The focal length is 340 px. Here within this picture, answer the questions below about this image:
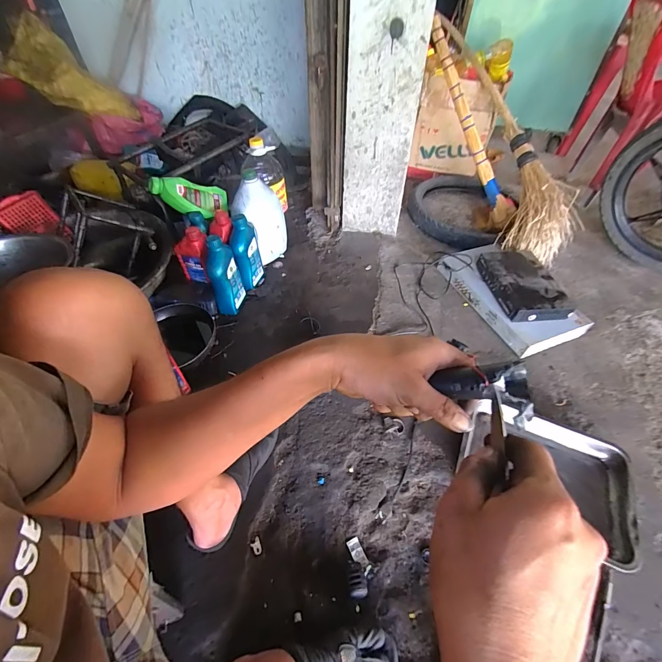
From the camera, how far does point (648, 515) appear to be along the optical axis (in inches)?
28.36

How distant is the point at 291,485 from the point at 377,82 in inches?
43.42

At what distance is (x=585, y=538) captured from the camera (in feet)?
0.59

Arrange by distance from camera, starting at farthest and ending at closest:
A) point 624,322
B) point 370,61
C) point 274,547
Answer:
point 624,322, point 370,61, point 274,547

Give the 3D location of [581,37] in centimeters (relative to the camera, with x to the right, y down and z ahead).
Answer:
(113.2, -132.7, 153.6)

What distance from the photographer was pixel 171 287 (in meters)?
1.07

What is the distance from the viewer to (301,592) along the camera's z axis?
629 mm

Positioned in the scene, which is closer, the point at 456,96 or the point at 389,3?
the point at 389,3

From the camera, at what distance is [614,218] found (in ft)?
4.19

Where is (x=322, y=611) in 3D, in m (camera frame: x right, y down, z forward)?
(-0.016, 0.505, 0.613)

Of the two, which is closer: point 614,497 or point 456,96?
point 614,497

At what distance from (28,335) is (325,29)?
1.12m

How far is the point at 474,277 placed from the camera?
1.10 m

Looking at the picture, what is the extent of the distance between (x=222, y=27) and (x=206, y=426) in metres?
1.73

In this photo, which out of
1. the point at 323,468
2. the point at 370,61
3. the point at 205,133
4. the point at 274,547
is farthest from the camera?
the point at 205,133

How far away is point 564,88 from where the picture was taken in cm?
169.4

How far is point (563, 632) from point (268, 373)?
0.834 ft

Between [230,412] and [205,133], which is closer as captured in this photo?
[230,412]

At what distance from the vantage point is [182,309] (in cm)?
102.9

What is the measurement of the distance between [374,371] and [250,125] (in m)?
1.57

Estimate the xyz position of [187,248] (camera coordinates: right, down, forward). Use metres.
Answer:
(-0.428, -0.245, 1.016)

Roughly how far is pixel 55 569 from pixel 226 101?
185.4cm

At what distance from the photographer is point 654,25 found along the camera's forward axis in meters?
1.12
